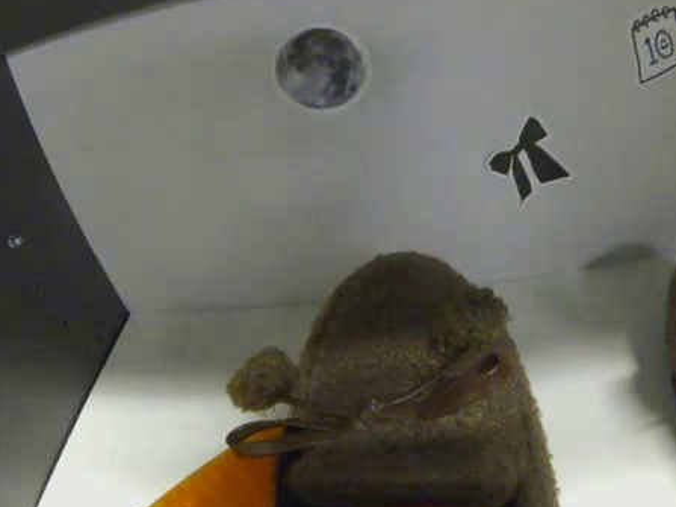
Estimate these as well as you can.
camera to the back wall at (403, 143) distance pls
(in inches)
approx. 8.5 in
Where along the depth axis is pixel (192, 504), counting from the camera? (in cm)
approx. 9.8 cm
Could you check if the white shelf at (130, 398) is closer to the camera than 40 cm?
yep
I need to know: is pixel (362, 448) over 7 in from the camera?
nope
